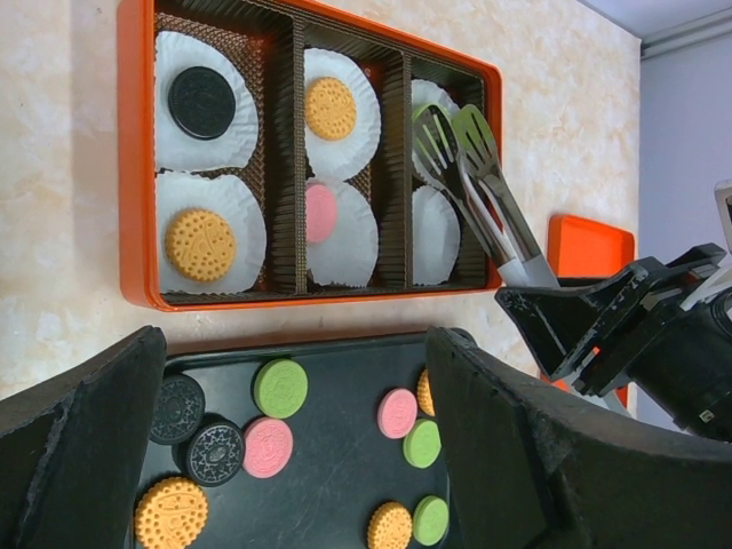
### Is the black tray near 307,508 to the left of the robot's fingers?
A) No
B) Yes
A

### Would a straight-line move of 44 centimetres from the gripper's fingertips be too short to reach the white paper liner near 185,153?
A) Yes
B) No
B

### Of the orange box near 272,28 and the orange cookie near 198,240, which one is farther from the gripper's fingertips?
A) the orange box
B) the orange cookie
A

